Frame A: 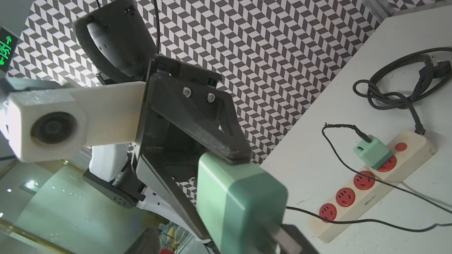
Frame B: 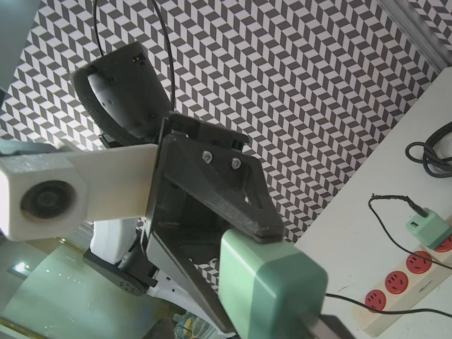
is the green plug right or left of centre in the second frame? right
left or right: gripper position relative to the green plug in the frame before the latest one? left
